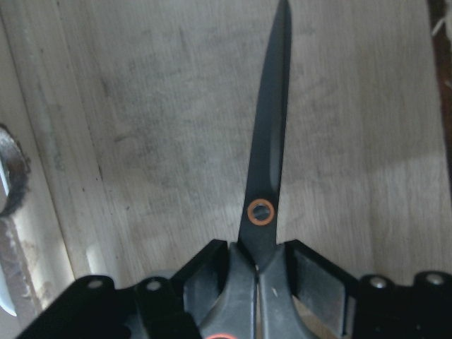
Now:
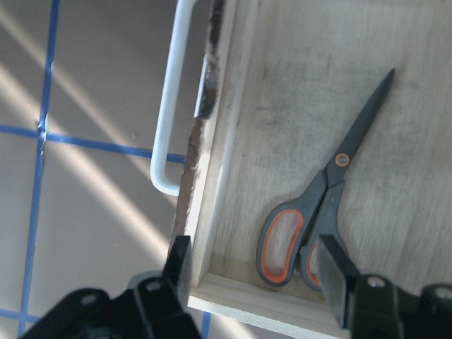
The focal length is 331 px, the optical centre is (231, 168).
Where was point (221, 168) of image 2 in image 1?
[90, 252]
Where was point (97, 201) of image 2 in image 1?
out of view
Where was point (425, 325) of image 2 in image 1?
on the gripper
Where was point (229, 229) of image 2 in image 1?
hidden
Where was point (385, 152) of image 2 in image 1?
[304, 133]
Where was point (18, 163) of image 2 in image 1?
out of view
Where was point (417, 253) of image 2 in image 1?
[390, 241]
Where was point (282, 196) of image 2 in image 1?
[199, 239]
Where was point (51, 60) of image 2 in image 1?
out of view
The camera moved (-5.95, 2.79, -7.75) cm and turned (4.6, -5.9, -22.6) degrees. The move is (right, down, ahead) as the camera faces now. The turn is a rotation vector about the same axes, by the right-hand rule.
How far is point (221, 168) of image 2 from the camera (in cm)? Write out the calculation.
Same point in image 1: (90, 252)
Lens distortion: small
With the camera's turn undone = (90, 252) rotated by (-4.6, 5.9, 22.6) degrees = (100, 223)
Shift in x = 100 - 221 = -121 px
Pixels from centre = 100 - 231 = -131 px
Depth = (focal length × move right - pixels from centre × move ahead) / shift = (331 × (-5.95) - (-131) × (-7.75)) / (-121) = (-1969.45 - 1015.25) / (-121) = -2984.7 / (-121) = 24.7 cm
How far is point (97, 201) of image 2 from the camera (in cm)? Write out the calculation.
Same point in image 1: out of view, so can't triangulate
Depth by eye ≈ 40.1 cm
